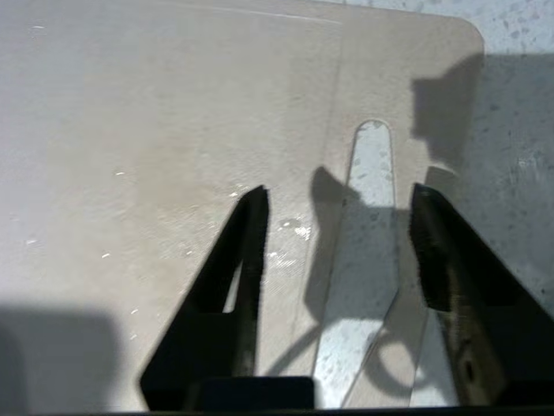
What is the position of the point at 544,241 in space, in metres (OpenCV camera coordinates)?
(0.124, 0.016, 0.160)

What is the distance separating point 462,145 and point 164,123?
152 millimetres

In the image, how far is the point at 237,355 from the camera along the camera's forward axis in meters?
0.07

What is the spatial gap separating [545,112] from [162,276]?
207 mm

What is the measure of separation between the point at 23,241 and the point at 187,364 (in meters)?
0.20

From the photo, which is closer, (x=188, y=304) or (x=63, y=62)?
(x=188, y=304)

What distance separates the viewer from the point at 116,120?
20.8 centimetres

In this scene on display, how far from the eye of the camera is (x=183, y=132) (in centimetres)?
20.0

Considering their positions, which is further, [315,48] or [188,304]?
[315,48]

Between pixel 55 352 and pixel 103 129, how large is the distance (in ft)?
0.43

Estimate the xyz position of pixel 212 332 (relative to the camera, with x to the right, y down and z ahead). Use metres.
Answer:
(-0.013, 0.026, 0.078)

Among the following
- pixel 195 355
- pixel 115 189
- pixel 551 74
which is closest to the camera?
pixel 195 355

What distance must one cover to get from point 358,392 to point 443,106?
0.484ft

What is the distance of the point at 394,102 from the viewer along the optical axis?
17.3cm

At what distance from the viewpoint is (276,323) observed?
0.19 meters

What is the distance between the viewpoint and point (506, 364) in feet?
0.21

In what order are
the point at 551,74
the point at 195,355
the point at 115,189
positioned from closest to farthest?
1. the point at 195,355
2. the point at 551,74
3. the point at 115,189

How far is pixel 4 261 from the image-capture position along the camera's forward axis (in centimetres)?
23.0

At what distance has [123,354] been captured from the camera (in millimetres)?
214

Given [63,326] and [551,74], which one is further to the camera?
[63,326]

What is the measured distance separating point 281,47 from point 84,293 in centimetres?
17.4

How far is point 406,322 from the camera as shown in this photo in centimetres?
17.7

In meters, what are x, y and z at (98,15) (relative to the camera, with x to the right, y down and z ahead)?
(-0.096, -0.104, 0.207)
